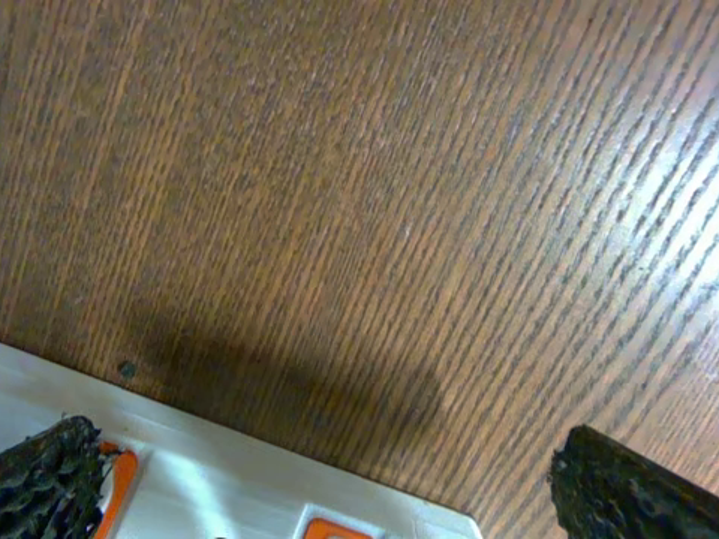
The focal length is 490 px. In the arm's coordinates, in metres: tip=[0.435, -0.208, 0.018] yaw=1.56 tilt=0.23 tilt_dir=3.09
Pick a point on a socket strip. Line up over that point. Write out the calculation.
Socket strip: pixel (217, 464)
Going straight down, the gripper lands at: (331, 387)
Offset right in the picture: about -0.024 m
Offset up in the picture: about -0.009 m
Picture right, in the arm's axes = (cos(yaw), sin(yaw)) = (cos(1.56), sin(1.56)) = (0.011, 1.000)
Picture up, in the arm's axes = (-sin(yaw), cos(yaw)) = (-1.000, 0.011)
Move = offset right * picture right + offset up * picture up = -0.024 * (0.011, 1.000) + (-0.009) * (-1.000, 0.011) = (0.009, -0.024) m
New position = tip + move = (0.435, -0.208) + (0.009, -0.024) = (0.444, -0.232) m
Distance to move = sqrt(0.009^2 + (-0.024)^2) = 0.026 m
Lined up to begin with (within 0.02 m)? 0.026 >= 0.02, so no
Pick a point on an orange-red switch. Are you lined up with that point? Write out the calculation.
Orange-red switch: pixel (122, 482)
Going straight down, the gripper lands at: (331, 387)
Offset right in the picture: about -0.043 m
Offset up in the picture: about -0.010 m
Picture right, in the arm's axes = (cos(yaw), sin(yaw)) = (cos(1.56), sin(1.56)) = (0.011, 1.000)
Picture up, in the arm's axes = (-sin(yaw), cos(yaw)) = (-1.000, 0.011)
Move = offset right * picture right + offset up * picture up = -0.043 * (0.011, 1.000) + (-0.010) * (-1.000, 0.011) = (0.010, -0.043) m
New position = tip + move = (0.435, -0.208) + (0.010, -0.043) = (0.445, -0.251) m
Distance to move = sqrt(0.010^2 + (-0.043)^2) = 0.044 m
Lined up (within 0.02 m)? 0.044 >= 0.02, so no
